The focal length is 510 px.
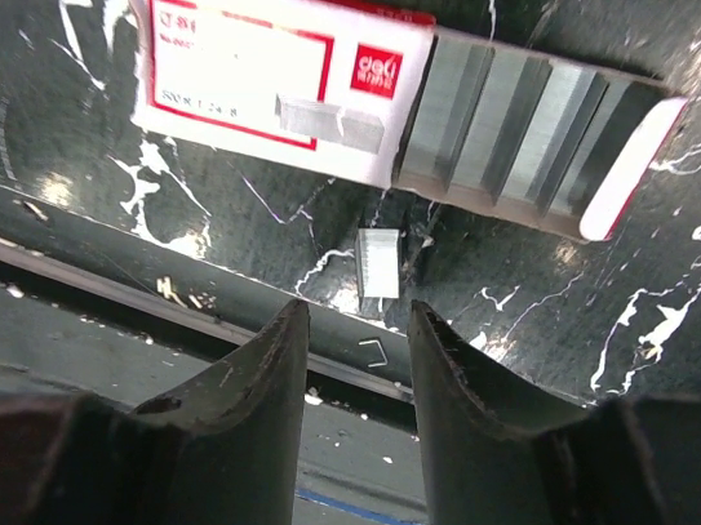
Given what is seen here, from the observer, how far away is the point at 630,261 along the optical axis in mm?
139

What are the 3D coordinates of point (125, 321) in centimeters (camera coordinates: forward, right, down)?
(19.0, -8.3, 2.2)

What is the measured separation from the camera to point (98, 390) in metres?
0.210

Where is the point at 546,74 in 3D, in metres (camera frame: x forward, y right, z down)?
(0.110, 0.044, -0.042)

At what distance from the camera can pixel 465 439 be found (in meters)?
0.073

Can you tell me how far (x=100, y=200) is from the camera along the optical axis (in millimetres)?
156

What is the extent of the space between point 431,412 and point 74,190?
12.5cm

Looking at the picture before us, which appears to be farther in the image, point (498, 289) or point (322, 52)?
point (498, 289)

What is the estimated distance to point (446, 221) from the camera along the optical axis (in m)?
0.141

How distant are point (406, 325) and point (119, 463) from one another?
0.129 m

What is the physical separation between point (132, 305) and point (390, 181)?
0.397ft

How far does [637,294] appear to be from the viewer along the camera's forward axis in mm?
145

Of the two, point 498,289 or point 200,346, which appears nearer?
point 498,289

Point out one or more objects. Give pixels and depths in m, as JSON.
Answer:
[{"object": "single loose staple", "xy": [381, 351], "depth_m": 0.195}, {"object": "white-and-red staple box", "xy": [270, 71], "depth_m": 0.113}]

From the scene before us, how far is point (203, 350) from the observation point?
191 mm

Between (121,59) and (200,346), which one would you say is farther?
(200,346)

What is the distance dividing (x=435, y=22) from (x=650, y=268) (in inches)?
3.57

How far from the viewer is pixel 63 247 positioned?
192 mm
